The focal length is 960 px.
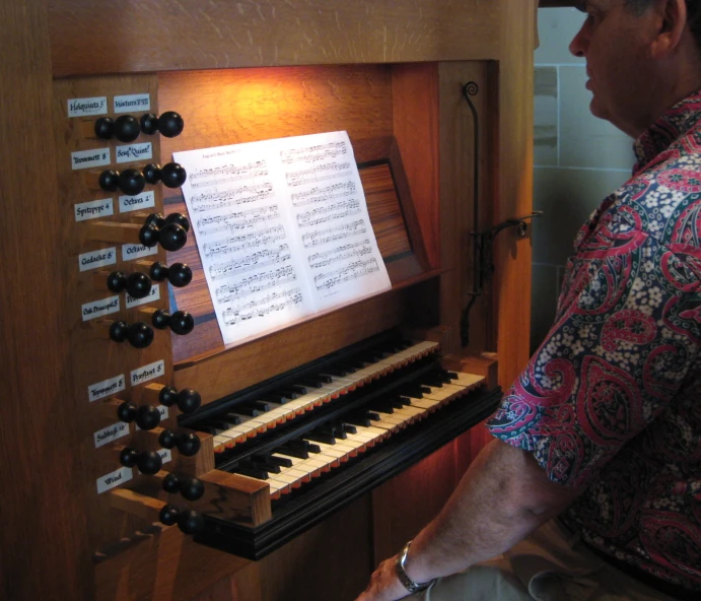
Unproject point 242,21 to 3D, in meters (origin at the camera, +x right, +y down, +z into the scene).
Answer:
(-0.20, -0.52, 1.80)

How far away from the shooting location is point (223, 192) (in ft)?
6.59

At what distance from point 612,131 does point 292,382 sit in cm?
211

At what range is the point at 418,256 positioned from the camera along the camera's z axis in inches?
102

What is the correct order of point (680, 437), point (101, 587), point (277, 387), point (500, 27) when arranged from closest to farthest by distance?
point (680, 437) → point (101, 587) → point (277, 387) → point (500, 27)

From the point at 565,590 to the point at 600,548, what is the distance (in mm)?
95

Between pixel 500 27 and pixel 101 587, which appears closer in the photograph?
pixel 101 587

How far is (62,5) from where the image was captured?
1468mm

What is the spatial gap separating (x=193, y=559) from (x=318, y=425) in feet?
1.27

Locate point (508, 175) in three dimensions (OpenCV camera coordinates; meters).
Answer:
(0.44, -0.35, 2.66)

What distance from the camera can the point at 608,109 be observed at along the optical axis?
63.6 inches

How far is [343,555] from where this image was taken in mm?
2523

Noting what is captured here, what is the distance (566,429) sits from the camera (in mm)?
1357

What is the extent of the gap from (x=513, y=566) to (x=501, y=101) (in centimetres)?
137

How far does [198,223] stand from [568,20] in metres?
2.36

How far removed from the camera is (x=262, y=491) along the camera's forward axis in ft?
5.64

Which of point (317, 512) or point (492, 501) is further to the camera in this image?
point (317, 512)

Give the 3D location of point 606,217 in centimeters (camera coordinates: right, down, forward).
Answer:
(36, -12, 135)

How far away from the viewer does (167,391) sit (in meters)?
1.68

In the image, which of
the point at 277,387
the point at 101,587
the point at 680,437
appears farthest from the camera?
the point at 277,387

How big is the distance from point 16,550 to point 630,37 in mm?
1255

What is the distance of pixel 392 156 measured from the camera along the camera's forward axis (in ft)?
8.46
